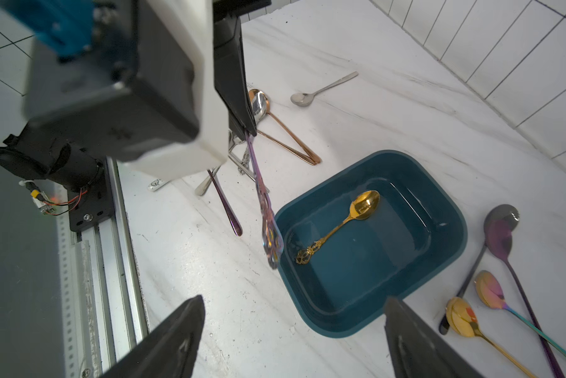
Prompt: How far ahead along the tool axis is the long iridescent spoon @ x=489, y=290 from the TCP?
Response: 14 centimeters in the pointing direction.

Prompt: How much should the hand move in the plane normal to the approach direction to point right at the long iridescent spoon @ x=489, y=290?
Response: Shift 26 centimeters to the right and 15 centimeters down.

